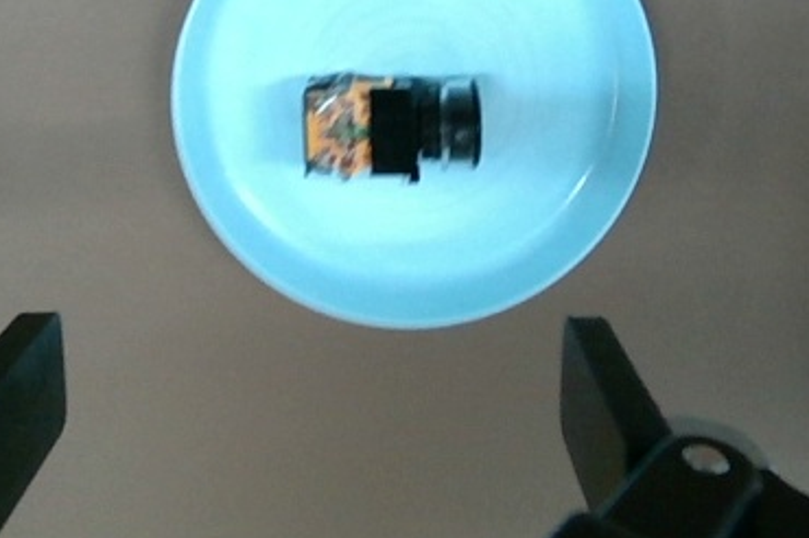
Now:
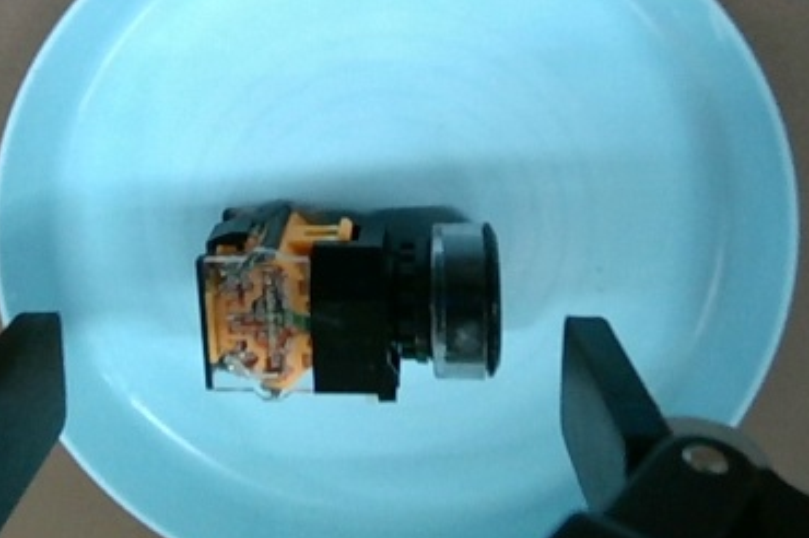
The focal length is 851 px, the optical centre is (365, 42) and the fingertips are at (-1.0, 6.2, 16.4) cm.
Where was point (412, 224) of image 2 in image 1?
[427, 80]
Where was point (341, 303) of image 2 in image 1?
[388, 121]
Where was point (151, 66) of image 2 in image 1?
out of view
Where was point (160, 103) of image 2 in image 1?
[271, 11]
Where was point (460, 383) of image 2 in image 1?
[457, 173]
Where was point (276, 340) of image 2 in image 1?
[348, 145]
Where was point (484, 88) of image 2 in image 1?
out of view
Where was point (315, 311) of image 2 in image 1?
[372, 125]
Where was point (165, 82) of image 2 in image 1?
out of view
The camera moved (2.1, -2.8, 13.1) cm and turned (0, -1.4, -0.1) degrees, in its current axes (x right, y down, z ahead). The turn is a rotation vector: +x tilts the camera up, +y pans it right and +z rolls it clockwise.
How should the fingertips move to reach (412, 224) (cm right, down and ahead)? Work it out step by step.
Same point in image 1: (427, 80)
Lens distortion: small
Corrected for the turn = (427, 80) rotated by (0, 1.4, 0.1) degrees = (448, 80)
Shift in y = 80 - 224 = -144 px
Pixels from centre = 80 - 42 = 38 px
Depth = (focal length × move down - pixels from centre × move ahead) / shift = (851 × (-2.8) - 38 × 13.1) / (-144) = (-2382.8 - 497.8) / (-144) = -2880.6 / (-144) = 20.0 cm
Right of the camera = (x - centre x) × depth / focal length = (412 - 365) × 20.0 / 851 = 1.1 cm
Down from the camera = (y - centre y) × depth / focal length = (224 - 42) × 20.0 / 851 = 4.3 cm
Offset = (right, down, depth) - fingertips = (1.1, 4.3, 20.0) - (-1.0, 6.2, 16.4) = (2.1, -1.9, 3.6) cm
Between the fingers? no
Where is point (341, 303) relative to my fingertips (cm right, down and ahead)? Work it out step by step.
Same point in image 1: (388, 121)
Lens distortion: small
Corrected for the turn = (388, 121) rotated by (0, 1.4, 0.1) degrees = (409, 121)
Shift in y = 121 - 303 = -182 px
Pixels from centre = 121 - 42 = 79 px
Depth = (focal length × move down - pixels from centre × move ahead) / shift = (851 × (-2.8) - 79 × 13.1) / (-182) = (-2382.8 - 1034.9) / (-182) = -3417.7 / (-182) = 18.8 cm
Right of the camera = (x - centre x) × depth / focal length = (341 - 365) × 18.8 / 851 = -0.5 cm
Down from the camera = (y - centre y) × depth / focal length = (303 - 42) × 18.8 / 851 = 5.8 cm
Offset = (right, down, depth) - fingertips = (-0.5, 5.8, 18.8) - (-1.0, 6.2, 16.4) = (0.5, -0.4, 2.4) cm
Between the fingers? no
